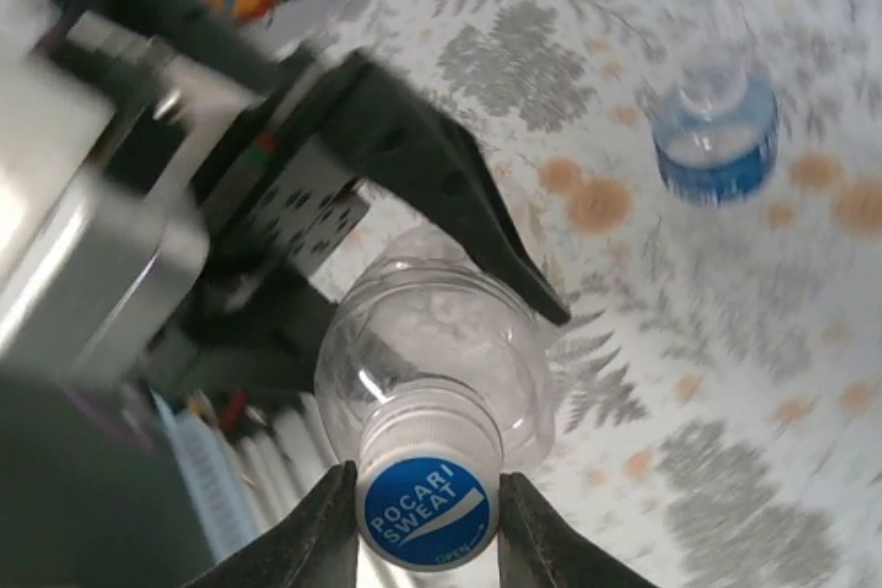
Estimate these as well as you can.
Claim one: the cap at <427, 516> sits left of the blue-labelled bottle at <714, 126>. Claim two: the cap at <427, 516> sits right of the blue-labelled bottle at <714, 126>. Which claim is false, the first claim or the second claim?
the second claim

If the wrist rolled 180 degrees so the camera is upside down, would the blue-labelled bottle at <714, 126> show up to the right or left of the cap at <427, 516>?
left

